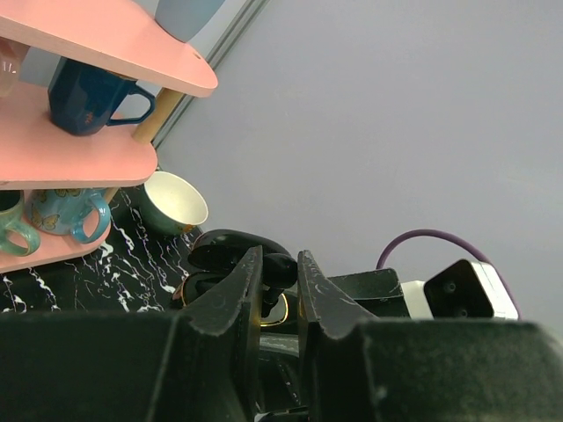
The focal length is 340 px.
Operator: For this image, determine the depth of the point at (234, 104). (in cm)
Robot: around 86.4 cm
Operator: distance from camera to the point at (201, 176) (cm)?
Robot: around 92.6 cm
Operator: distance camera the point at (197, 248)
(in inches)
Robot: around 6.0 in
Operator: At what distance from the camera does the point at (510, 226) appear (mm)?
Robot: around 607 mm
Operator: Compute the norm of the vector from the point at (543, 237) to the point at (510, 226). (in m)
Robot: around 0.051 m
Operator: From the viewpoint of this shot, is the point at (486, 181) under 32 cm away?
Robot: no
